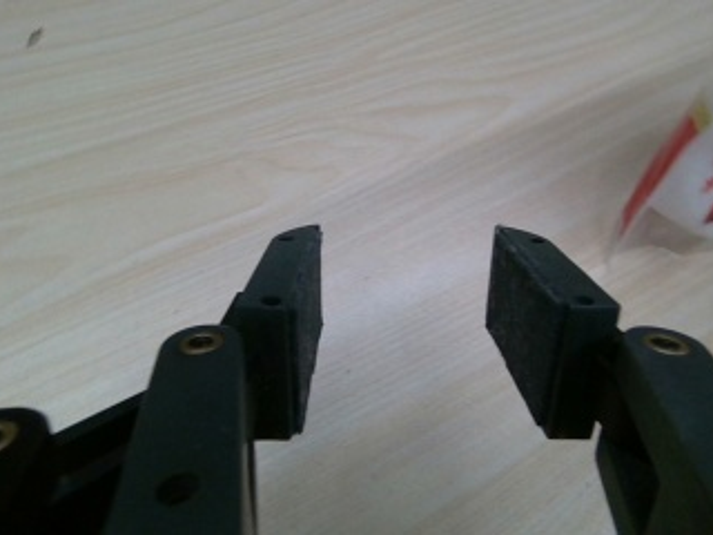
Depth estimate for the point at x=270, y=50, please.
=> approximately 24.7 cm
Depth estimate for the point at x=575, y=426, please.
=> approximately 7.8 cm
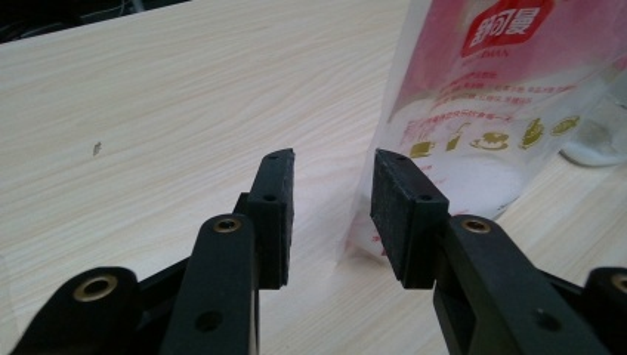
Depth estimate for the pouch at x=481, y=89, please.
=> approximately 12.3 cm
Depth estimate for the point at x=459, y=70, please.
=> approximately 11.1 cm
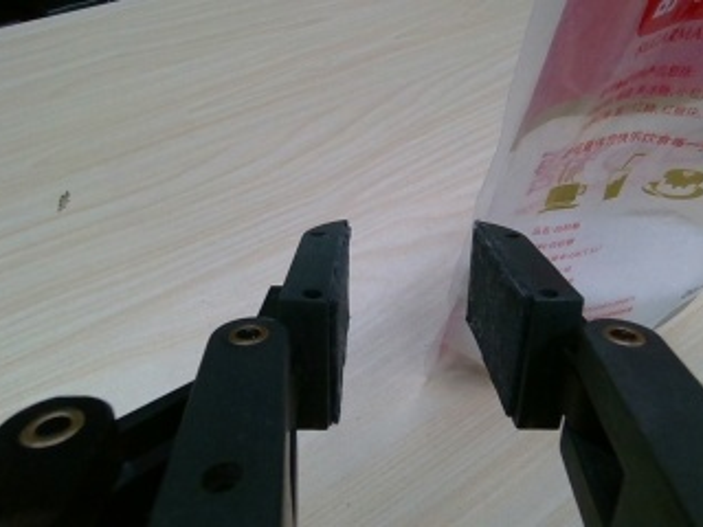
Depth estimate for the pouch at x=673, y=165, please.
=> approximately 12.2 cm
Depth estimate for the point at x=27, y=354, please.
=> approximately 22.8 cm
